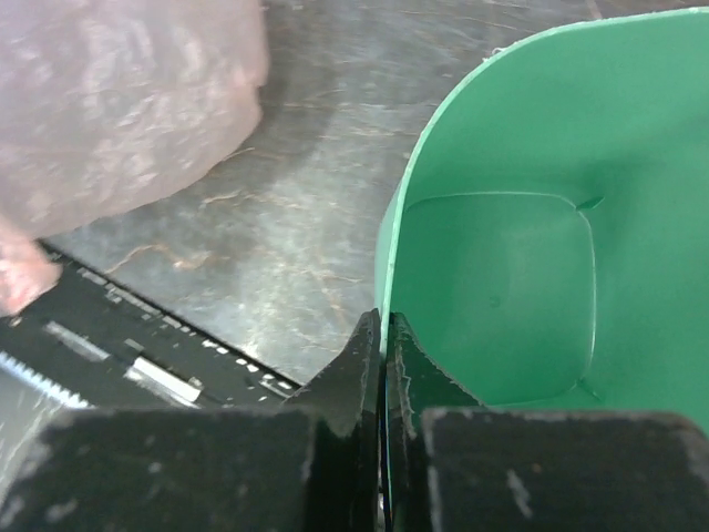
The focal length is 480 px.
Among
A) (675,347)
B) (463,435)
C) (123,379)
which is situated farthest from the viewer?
(123,379)

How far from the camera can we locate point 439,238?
0.290 metres

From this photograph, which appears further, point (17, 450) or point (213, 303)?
point (17, 450)

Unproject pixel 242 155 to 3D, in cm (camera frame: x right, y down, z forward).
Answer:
(-10.1, -10.0, 44.2)

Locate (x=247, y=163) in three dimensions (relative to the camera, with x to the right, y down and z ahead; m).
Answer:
(-0.095, -0.093, 0.441)

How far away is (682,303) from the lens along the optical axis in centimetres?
23.4

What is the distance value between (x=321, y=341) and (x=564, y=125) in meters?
0.285

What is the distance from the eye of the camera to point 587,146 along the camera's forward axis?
235 millimetres

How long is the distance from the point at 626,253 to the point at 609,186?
0.131 ft

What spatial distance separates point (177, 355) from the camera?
1.506 ft

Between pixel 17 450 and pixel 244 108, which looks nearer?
pixel 244 108

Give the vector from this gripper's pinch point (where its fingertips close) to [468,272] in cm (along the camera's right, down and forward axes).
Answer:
(6.1, -1.4, 14.5)

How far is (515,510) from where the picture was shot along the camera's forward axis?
28 millimetres

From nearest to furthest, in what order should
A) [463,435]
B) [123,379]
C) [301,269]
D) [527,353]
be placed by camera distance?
[463,435] < [527,353] < [301,269] < [123,379]

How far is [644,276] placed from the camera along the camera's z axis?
0.257m

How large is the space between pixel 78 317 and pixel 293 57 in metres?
0.319

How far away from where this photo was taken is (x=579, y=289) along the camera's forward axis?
29.6cm

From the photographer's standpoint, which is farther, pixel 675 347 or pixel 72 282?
pixel 72 282

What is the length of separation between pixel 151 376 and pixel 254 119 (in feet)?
0.843

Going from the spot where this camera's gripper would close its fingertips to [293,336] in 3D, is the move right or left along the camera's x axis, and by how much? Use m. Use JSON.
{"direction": "left", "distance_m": 0.064}

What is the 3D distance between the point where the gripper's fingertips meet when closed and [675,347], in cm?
18.5

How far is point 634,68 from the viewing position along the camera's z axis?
0.544ft

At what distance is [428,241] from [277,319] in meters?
0.200

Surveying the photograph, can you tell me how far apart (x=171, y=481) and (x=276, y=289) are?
1.352 ft

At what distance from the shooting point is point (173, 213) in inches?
18.04

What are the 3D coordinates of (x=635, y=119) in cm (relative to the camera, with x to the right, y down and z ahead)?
(12.5, -6.5, 20.3)

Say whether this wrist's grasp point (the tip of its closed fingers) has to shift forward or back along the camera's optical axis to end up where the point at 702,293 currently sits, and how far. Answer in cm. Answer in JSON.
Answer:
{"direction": "forward", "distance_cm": 7.3}
